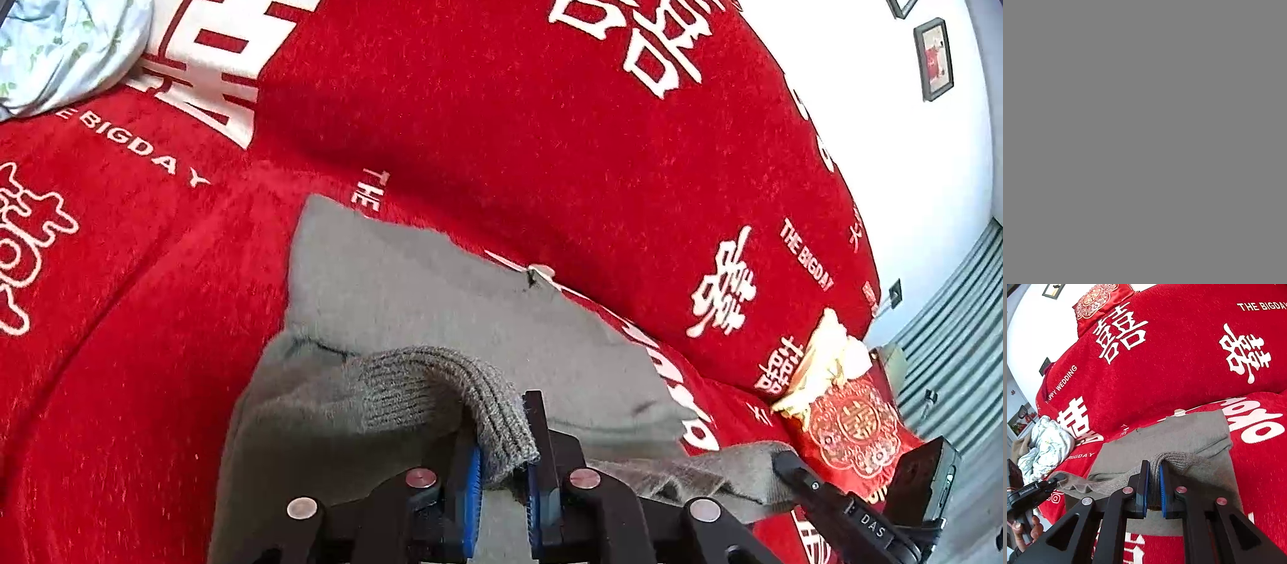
Which is further into the scene, the floral cloth seen at (1047, 443) or the spot at (1182, 335)? -> floral cloth seen at (1047, 443)
Between the floral cloth seen at (1047, 443) and the garment seen at (1178, 432), how far is it? [inches] Digits only. -> 31.0
At what distance from the camera does the backrest seen at (1127, 363) appear? [inches] Digits only. -> 17.7
